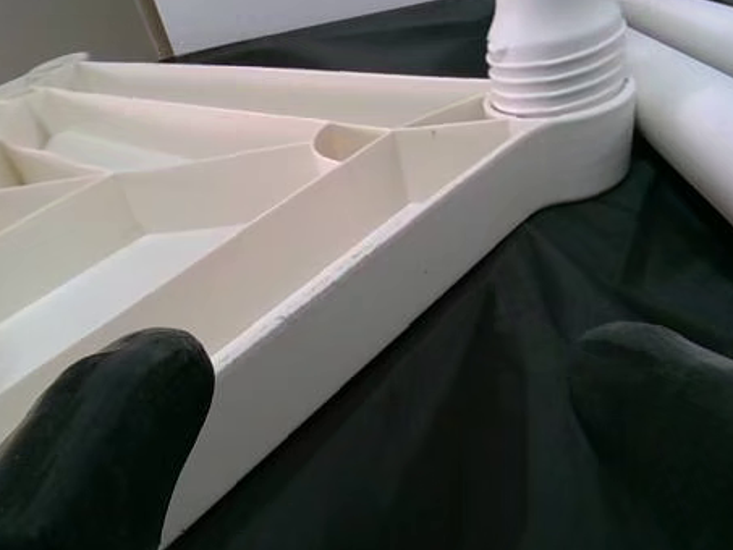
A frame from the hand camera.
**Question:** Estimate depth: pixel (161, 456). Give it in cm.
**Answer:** Roughly 7.9 centimeters

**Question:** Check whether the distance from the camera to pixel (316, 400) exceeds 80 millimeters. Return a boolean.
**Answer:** True

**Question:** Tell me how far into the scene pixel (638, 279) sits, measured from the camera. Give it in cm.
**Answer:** Roughly 19.7 centimeters

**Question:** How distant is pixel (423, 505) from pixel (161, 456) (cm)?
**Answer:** Roughly 8.4 centimeters

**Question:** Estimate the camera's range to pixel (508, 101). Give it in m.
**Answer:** Roughly 0.227 meters

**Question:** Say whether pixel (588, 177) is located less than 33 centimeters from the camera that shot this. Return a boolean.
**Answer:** True

